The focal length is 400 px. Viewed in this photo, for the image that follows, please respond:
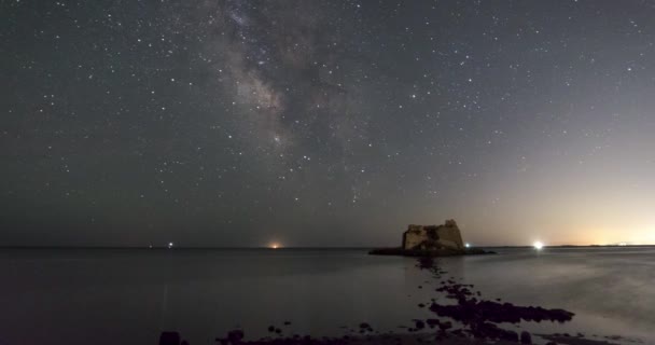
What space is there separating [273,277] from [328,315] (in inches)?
1311

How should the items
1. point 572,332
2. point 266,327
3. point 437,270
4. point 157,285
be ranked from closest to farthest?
point 572,332 < point 266,327 < point 157,285 < point 437,270

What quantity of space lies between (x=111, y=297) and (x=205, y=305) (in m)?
13.3

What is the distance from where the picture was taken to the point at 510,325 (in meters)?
20.4

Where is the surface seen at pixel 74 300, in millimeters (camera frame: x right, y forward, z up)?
(-23323, 37188, -11786)

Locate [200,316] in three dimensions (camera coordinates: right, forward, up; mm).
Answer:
(-8564, 27250, -9730)

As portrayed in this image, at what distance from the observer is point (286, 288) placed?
43438 millimetres

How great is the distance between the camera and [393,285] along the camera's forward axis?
42.8m

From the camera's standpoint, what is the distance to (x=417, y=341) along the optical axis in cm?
1769

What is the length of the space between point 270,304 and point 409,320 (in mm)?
12772

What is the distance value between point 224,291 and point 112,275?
117 feet

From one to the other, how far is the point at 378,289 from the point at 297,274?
26913 mm

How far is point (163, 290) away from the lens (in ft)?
143

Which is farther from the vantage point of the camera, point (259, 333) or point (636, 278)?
point (636, 278)

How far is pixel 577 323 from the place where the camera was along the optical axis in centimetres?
2186

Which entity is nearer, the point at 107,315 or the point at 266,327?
the point at 266,327

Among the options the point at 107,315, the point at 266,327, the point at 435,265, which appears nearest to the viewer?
the point at 266,327

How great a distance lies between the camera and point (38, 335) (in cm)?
2291

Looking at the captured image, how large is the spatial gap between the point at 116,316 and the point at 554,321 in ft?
91.6

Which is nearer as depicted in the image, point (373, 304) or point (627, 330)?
point (627, 330)

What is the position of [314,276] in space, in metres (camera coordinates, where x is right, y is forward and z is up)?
(-1.98, 59.28, -15.30)

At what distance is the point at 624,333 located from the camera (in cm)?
2031

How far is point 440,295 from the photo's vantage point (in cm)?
3228
